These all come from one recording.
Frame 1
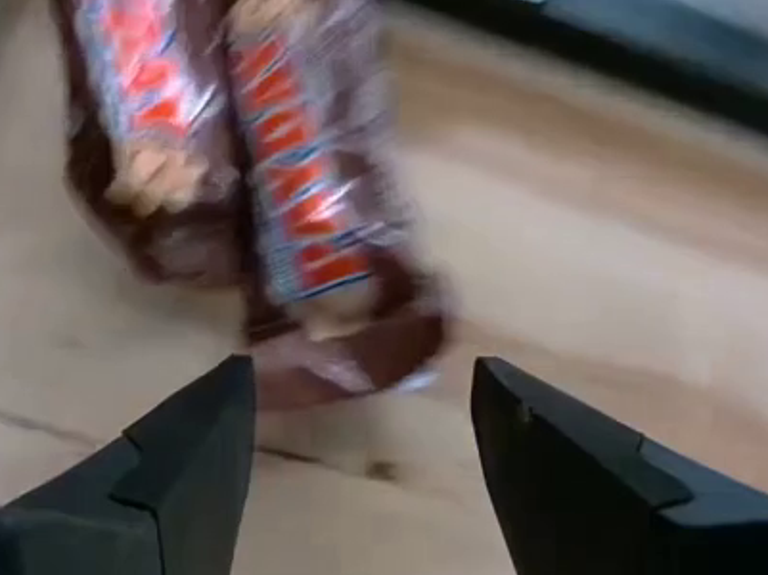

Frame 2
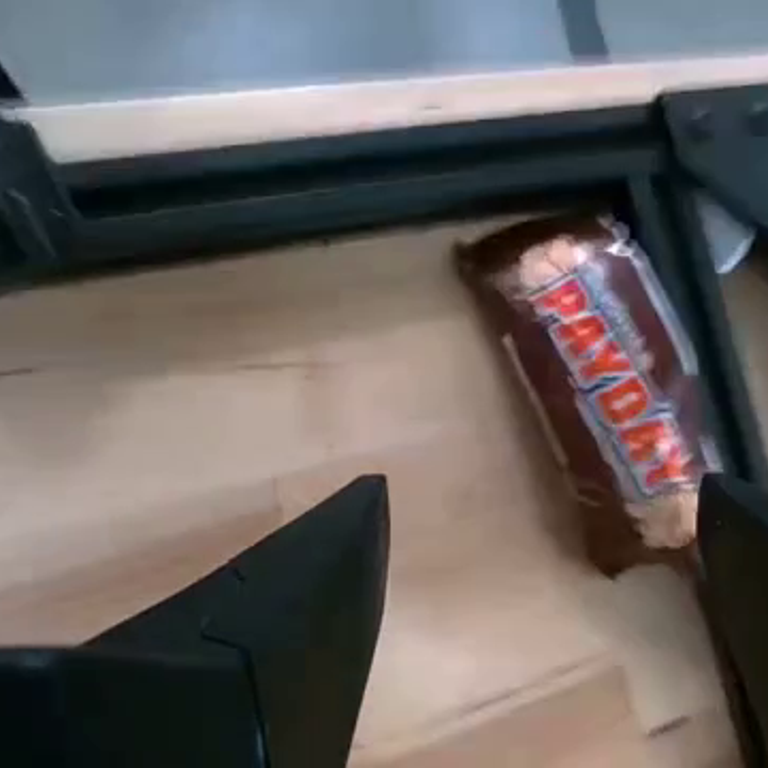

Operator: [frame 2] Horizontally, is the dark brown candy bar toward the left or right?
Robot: Right
